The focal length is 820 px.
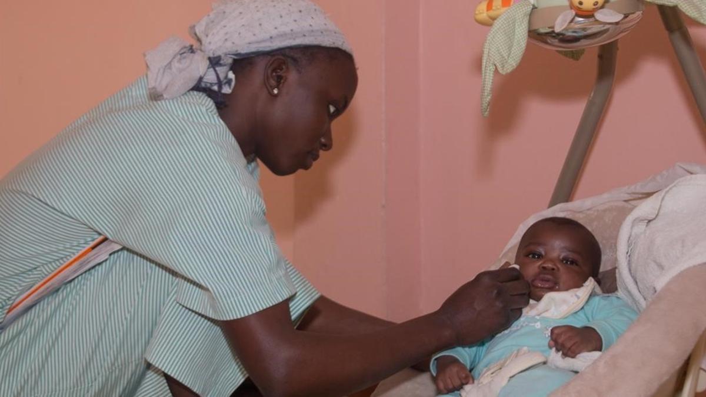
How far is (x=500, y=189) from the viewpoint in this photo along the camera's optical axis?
6.78 feet

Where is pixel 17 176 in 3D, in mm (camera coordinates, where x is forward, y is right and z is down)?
(1205, -495, -33)

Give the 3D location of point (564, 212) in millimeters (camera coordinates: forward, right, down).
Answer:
(1570, 406, 27)

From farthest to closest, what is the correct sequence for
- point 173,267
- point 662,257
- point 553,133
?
point 553,133 → point 662,257 → point 173,267

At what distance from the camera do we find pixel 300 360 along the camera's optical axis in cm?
108

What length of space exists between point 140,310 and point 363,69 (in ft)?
3.41

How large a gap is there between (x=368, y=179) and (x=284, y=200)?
0.37 m

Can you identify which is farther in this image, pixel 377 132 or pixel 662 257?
pixel 377 132

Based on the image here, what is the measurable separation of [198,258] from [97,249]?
203 millimetres

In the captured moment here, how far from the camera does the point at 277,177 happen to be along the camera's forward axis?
2365 millimetres

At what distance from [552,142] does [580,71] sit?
179mm

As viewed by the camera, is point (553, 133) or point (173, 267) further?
point (553, 133)

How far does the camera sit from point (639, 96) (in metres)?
1.84

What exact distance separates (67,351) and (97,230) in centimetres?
18

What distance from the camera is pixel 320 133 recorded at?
4.25 ft

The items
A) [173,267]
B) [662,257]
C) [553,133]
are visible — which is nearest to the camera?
[173,267]

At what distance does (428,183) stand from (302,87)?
1005 millimetres

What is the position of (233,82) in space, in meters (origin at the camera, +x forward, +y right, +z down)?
(1.25, -0.18, -0.18)

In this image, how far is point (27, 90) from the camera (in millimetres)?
2307

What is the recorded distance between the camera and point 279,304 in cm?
108

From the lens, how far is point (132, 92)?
127 cm

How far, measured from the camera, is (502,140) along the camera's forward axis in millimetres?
2041

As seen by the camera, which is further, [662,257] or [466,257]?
[466,257]
